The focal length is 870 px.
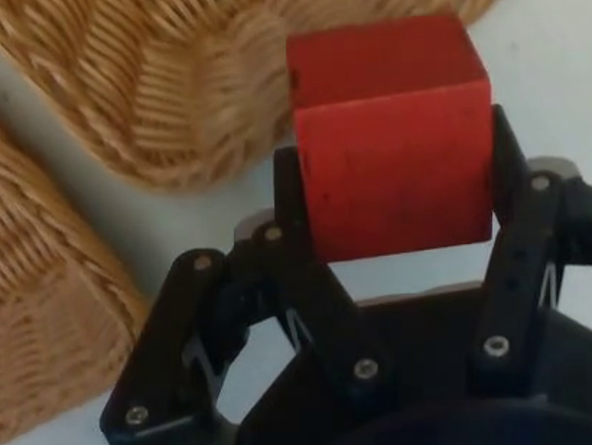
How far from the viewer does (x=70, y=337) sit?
1.257 ft

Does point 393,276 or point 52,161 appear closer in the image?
point 52,161

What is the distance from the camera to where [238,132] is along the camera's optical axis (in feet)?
1.041

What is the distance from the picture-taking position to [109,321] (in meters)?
0.362

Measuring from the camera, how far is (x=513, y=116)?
38.6 centimetres

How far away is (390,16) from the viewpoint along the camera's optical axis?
0.306 metres

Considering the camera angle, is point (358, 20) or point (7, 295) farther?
point (7, 295)

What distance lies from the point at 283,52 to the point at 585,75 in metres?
0.137

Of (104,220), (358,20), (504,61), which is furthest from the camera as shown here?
(104,220)

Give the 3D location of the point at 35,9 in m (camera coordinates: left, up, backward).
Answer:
(0.086, 0.070, -0.298)

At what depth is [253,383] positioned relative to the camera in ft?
1.544

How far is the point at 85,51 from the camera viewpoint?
315mm

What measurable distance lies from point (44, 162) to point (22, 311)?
0.245 ft

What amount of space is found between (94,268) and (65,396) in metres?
0.069

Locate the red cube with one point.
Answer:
(390, 140)

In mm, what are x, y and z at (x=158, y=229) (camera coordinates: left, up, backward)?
(64, -3, -406)

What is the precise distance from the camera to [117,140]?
0.312 meters

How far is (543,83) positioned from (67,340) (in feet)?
0.763
